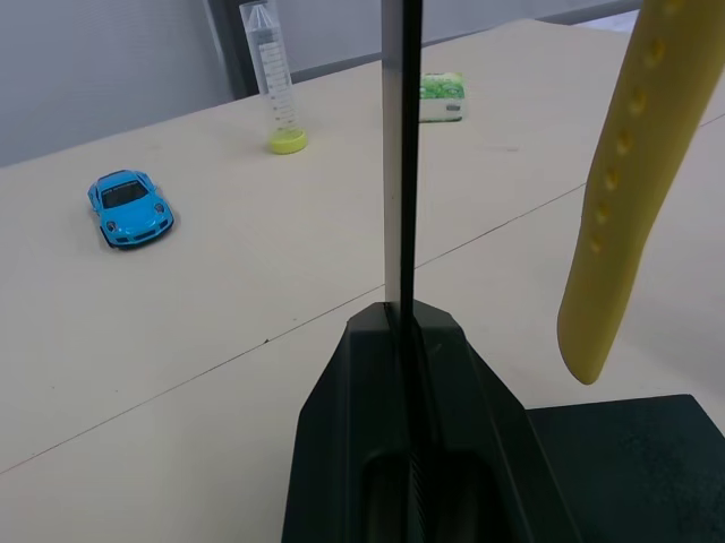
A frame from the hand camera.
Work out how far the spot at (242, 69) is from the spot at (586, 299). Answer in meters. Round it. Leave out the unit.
0.75
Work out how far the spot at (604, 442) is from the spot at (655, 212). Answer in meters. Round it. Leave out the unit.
0.12
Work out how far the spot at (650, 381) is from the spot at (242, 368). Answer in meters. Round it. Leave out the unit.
0.17
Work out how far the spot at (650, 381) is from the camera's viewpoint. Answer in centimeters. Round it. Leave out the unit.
17
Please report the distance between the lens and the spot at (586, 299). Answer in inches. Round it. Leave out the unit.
3
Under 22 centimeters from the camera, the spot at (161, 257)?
no
